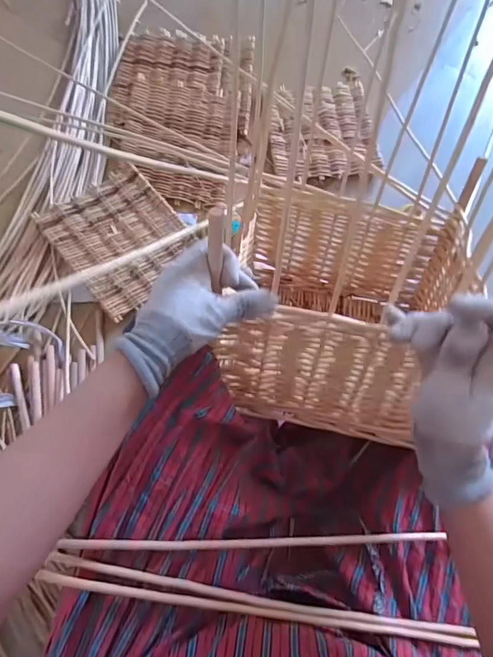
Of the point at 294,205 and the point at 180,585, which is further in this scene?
the point at 294,205

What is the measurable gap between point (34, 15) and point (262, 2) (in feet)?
1.949

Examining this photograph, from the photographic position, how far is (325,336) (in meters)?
0.426

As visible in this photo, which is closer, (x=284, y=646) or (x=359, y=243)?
(x=284, y=646)

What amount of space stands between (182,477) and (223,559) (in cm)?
9.5

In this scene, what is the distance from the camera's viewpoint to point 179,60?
102.8 centimetres

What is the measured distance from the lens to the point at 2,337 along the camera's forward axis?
80.9cm

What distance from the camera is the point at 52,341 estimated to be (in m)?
0.837

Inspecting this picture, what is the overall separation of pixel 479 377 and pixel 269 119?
0.893 m

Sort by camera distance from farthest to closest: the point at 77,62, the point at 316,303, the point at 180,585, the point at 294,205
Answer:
the point at 77,62 > the point at 316,303 > the point at 294,205 > the point at 180,585

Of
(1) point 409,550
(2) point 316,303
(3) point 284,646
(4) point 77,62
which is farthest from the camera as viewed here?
(4) point 77,62

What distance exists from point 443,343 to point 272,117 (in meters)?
0.865

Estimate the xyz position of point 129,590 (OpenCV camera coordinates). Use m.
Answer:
(-0.109, 0.245, 0.386)

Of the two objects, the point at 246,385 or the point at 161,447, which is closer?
the point at 161,447

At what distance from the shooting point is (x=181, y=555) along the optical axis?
401 millimetres

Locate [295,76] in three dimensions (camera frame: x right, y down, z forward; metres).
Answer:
(0.125, -0.639, 1.037)

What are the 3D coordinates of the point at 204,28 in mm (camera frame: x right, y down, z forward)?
(-111, -789, 1080)

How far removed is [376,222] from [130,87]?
2.409 feet

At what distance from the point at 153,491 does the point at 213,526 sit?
0.069m

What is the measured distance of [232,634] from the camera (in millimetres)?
367

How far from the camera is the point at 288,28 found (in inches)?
42.61

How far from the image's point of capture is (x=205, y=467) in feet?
1.431

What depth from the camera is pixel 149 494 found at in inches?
16.23
